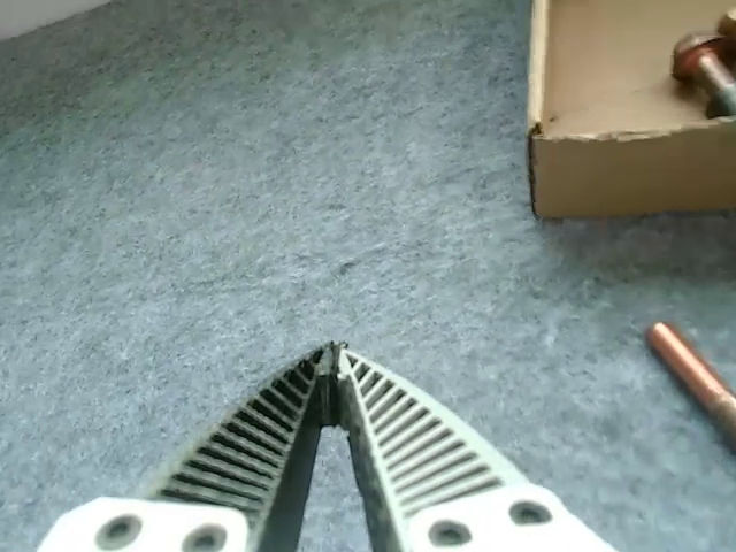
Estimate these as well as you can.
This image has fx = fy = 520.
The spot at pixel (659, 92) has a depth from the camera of 21 centimetres.
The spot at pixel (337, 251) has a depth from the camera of 23 centimetres.
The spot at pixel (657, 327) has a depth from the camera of 16 centimetres.
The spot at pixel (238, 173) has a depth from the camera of 28 centimetres.
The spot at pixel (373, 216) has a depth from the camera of 23 centimetres.
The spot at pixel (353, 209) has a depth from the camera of 24 centimetres.
